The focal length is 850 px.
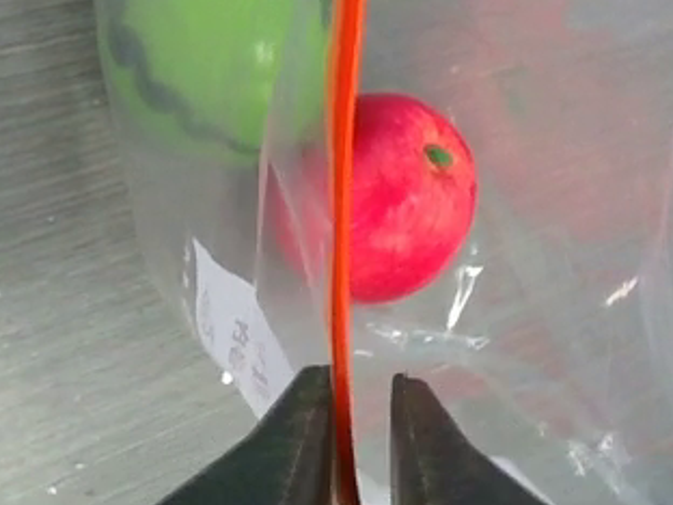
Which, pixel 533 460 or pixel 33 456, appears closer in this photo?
pixel 33 456

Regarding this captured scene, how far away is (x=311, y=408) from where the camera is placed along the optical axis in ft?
0.392

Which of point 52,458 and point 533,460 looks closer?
point 52,458

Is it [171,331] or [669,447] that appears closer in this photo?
[171,331]

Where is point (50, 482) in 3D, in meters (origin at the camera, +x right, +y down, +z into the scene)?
(-0.109, 0.088, 0.323)

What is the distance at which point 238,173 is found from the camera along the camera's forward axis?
1.056ft

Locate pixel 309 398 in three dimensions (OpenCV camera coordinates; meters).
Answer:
(-0.004, 0.022, 0.126)

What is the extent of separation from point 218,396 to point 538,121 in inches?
8.08

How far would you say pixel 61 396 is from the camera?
32.2 centimetres

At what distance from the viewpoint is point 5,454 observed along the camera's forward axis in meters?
0.314

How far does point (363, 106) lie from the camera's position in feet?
1.038

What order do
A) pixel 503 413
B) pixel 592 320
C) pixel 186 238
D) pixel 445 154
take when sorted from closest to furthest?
pixel 445 154 < pixel 186 238 < pixel 503 413 < pixel 592 320

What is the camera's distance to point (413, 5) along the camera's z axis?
379mm

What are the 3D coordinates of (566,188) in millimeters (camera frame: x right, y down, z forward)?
(118, -33, 433)

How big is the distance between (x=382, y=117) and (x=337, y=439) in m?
0.196

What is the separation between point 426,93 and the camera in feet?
1.267

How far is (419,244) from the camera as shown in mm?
314

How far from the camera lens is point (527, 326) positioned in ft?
1.404

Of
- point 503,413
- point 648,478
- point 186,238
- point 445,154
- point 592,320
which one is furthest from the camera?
point 648,478

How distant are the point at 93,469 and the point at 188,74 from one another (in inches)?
6.14

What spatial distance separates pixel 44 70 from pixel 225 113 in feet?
0.218

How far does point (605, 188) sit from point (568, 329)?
77 millimetres

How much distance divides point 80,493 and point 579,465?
26.2cm
